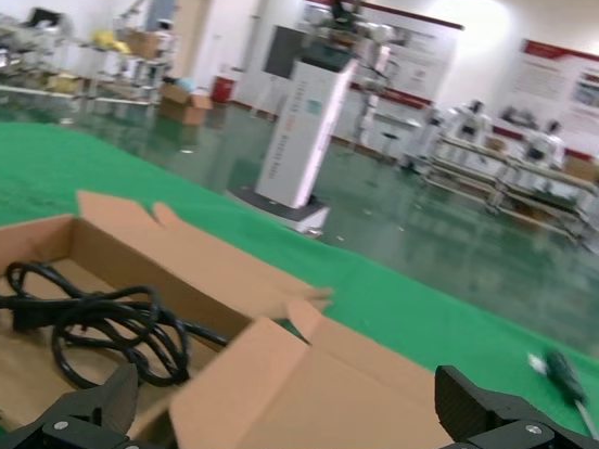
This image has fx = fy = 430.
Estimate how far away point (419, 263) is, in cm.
312.7
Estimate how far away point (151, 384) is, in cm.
30.3
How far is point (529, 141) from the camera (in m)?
5.534
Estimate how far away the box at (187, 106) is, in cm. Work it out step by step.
True span: about 58.7 cm
Edges: (162, 100), (206, 112)
Span in pixels = sqrt((206 - 162)^2 + (112 - 100)^2) = 46 px
Depth = focal length * true span / span in pixels = 430 * 58.7 / 46 = 548.7 cm
